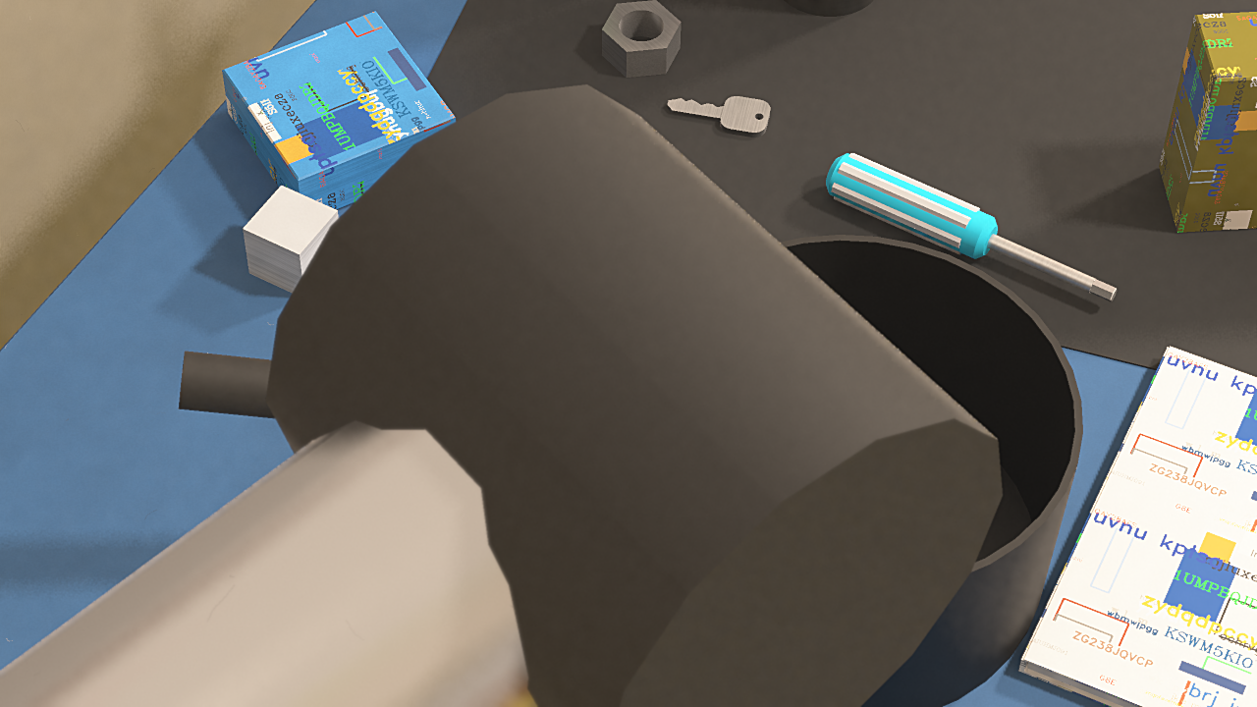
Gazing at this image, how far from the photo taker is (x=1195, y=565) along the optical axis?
108.7 centimetres

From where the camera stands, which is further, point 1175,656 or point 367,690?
point 1175,656

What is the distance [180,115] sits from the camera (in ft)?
5.08

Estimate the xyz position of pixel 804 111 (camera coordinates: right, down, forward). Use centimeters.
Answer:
(8.1, -11.1, 125.5)

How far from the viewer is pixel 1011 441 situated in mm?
1109

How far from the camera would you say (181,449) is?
1131 millimetres

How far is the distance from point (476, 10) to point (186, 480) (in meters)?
0.30

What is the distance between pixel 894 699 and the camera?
1.04 meters

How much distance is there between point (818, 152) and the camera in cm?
123.9

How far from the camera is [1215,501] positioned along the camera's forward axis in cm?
110.7

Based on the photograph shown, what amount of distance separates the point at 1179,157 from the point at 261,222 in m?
0.40

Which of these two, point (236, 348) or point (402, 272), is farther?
point (236, 348)

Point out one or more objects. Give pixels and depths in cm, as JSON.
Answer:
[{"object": "box", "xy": [334, 109], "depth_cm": 121.2}, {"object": "key", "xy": [729, 115], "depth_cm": 124.8}]

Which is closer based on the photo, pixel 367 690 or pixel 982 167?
pixel 367 690

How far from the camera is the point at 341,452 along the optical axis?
0.57 meters

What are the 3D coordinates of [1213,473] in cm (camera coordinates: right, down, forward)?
(23.8, 4.9, 111.6)

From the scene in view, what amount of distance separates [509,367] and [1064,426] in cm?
53.1

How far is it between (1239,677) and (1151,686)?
0.115 feet
